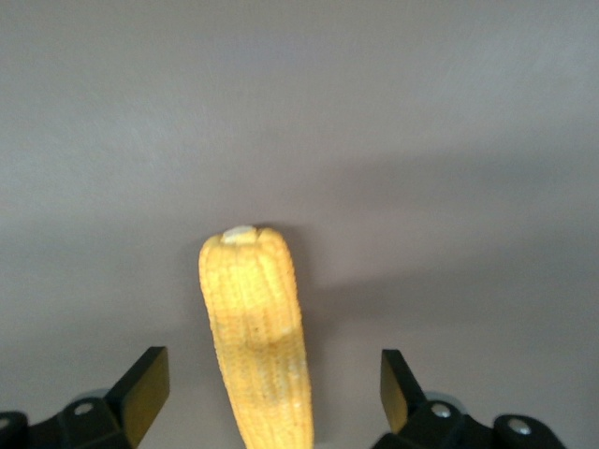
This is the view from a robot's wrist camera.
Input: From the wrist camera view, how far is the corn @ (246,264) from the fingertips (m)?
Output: 0.046 metres
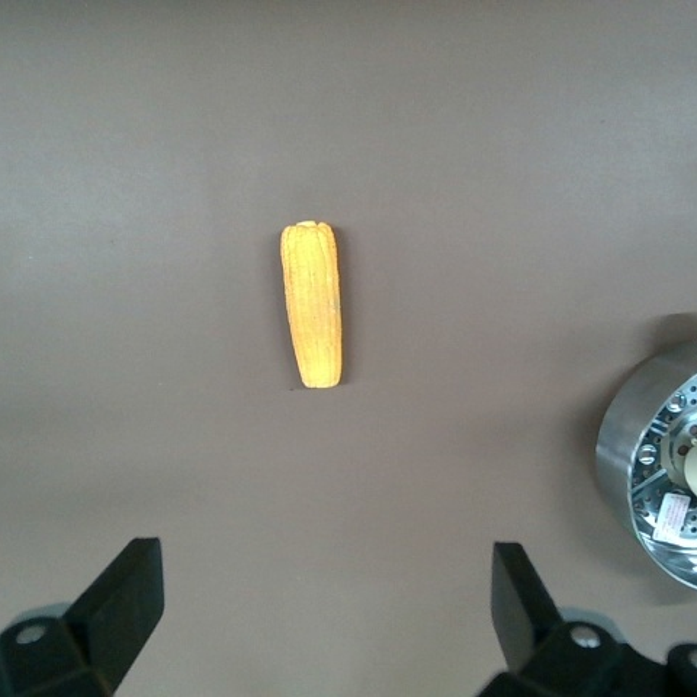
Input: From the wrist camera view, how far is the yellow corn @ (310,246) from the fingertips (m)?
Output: 0.369 metres
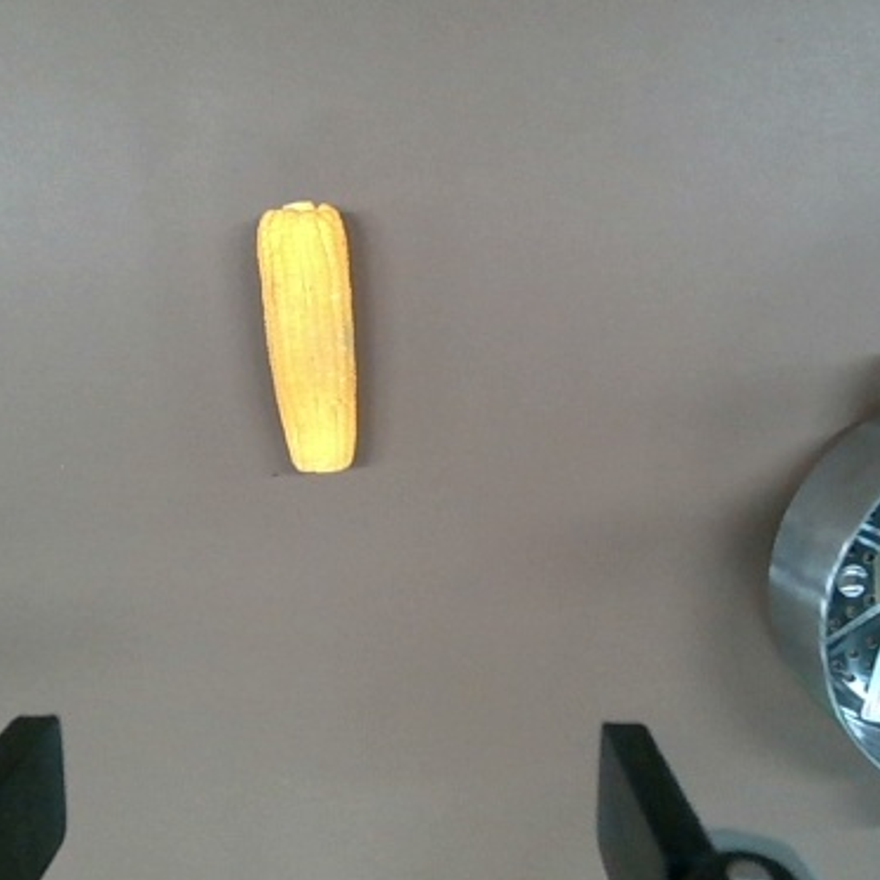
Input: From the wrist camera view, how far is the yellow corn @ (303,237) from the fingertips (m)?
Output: 0.370 metres
